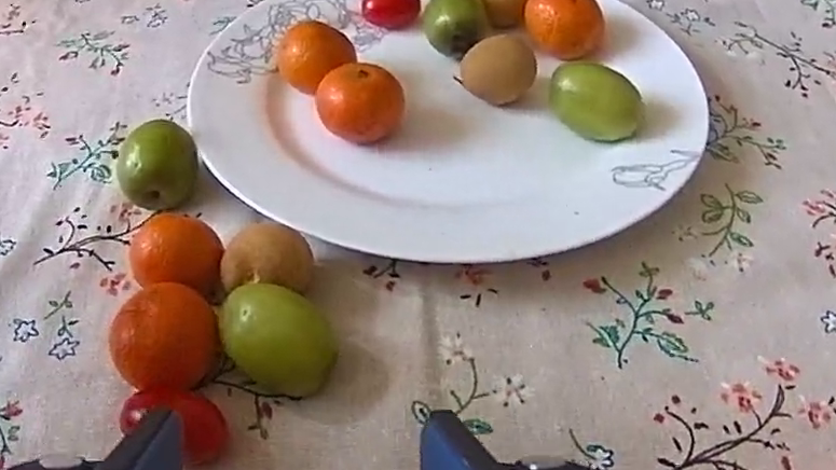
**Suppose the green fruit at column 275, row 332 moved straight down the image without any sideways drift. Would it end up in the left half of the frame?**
Yes

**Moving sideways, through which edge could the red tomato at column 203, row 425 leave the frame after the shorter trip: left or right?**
Left

